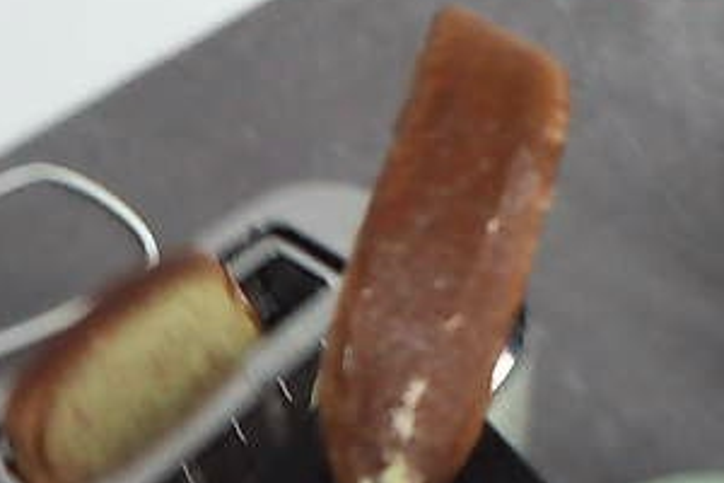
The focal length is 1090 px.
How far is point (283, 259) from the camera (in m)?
0.475
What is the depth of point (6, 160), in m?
0.826
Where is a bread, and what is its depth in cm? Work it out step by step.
Pixel: (174, 327)
Endpoints: (15, 467), (233, 280)
Apparent span = sqrt((233 - 15)^2 + (467 - 280)^2) = 287 px
True span: about 10.3 cm
Depth = focal length * true span / apparent span = 1090 * 10.3 / 287 = 39.1 cm
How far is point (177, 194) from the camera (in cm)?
78.6
